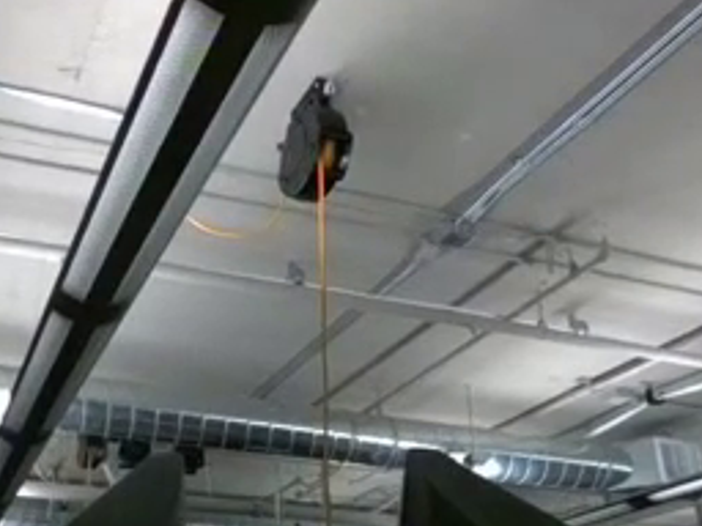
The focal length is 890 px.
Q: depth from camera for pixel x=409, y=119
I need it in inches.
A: about 122.4 in
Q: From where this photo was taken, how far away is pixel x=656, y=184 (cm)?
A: about 354.4 cm
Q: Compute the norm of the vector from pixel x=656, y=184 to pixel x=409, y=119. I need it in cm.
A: about 104.0 cm
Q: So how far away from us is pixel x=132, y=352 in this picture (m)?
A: about 4.333 m
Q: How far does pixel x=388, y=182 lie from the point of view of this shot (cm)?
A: about 340.8 cm
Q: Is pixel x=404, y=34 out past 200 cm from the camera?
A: yes
